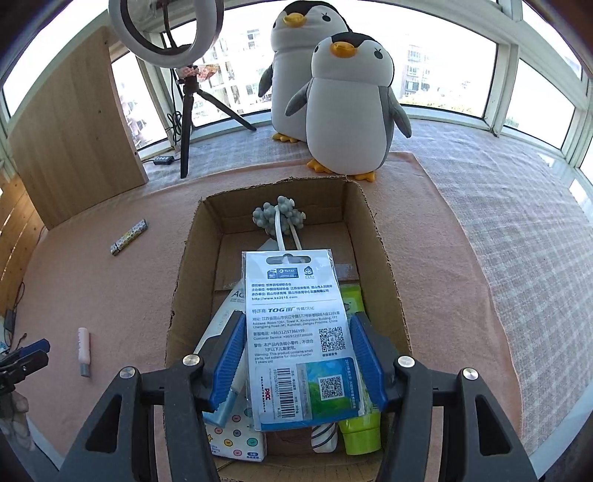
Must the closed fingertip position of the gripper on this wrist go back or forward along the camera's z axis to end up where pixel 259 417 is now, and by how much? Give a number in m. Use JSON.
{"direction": "back", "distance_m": 0.034}

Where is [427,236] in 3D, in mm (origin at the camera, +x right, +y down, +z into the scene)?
(161, -26, 250)

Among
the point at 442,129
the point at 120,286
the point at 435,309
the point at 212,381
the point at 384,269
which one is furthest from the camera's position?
the point at 442,129

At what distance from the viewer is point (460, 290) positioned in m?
0.206

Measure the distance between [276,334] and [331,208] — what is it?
17.5cm

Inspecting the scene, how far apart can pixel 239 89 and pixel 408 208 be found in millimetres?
442

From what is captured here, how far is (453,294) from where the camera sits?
0.675ft

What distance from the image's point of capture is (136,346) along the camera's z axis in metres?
0.210

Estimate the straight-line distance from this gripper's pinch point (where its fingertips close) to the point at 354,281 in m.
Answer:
0.111

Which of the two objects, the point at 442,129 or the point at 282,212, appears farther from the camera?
the point at 442,129

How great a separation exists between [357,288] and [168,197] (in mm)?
349

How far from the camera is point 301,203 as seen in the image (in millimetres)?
248

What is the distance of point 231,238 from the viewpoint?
0.272 metres

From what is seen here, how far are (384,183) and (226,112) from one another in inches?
13.52

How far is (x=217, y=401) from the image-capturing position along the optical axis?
2.60 inches

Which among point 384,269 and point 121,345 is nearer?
point 384,269

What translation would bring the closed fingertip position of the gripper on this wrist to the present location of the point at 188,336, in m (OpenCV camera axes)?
(-0.096, 0.032, 0.045)

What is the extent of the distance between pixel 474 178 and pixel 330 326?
0.408 m

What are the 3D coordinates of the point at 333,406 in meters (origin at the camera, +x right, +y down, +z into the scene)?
(0.018, 0.077, 0.099)

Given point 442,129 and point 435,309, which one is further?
point 442,129

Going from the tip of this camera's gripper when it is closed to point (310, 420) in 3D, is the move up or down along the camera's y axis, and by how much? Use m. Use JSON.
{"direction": "down", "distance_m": 0.046}

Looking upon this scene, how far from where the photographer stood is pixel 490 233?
244 millimetres

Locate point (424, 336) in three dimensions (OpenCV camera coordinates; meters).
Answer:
(0.123, 0.077, 0.188)

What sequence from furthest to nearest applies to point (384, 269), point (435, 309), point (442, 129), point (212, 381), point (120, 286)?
1. point (442, 129)
2. point (120, 286)
3. point (435, 309)
4. point (384, 269)
5. point (212, 381)

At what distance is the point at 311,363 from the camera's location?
0.365 feet

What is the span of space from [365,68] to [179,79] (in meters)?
0.325

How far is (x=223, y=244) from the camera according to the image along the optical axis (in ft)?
0.878
